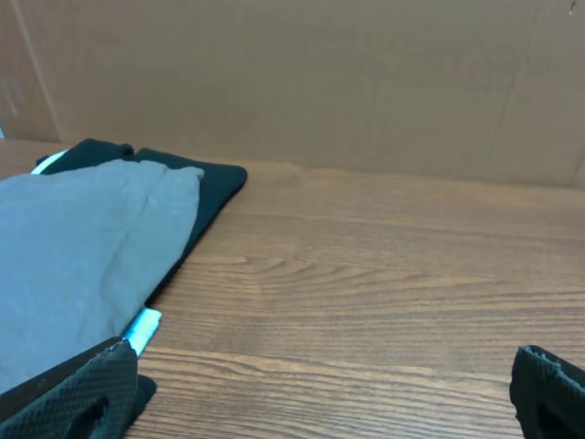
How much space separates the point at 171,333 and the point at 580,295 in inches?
15.12

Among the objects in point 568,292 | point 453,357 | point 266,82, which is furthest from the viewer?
point 266,82

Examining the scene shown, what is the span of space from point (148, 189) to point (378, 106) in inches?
12.98

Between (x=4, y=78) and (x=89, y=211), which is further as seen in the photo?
(x=4, y=78)

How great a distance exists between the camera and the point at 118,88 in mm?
595

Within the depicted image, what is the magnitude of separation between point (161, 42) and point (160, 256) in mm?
339

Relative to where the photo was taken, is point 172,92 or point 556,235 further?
point 172,92

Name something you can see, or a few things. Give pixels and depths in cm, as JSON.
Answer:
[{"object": "brown cardboard wall", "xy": [424, 84], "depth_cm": 53.3}]

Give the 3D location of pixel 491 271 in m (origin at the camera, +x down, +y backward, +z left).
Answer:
(0.055, -0.399, -0.210)

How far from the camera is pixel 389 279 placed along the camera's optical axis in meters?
0.38

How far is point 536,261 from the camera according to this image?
0.42 m

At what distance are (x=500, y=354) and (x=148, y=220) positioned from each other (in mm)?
335

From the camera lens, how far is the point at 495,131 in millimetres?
556

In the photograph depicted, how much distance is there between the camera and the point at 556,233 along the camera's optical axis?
18.42 inches

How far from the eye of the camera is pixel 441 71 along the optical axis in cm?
52.0

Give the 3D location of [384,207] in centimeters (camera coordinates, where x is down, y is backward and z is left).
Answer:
(-1.5, -51.2, -12.1)

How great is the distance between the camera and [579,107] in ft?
1.72

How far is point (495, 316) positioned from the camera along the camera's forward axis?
342mm
